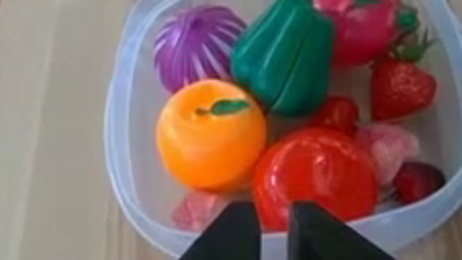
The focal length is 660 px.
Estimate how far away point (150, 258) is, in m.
0.326
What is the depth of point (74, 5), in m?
0.435
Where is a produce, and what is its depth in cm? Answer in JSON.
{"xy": [289, 95], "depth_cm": 30.3}
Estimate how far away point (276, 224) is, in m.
0.288
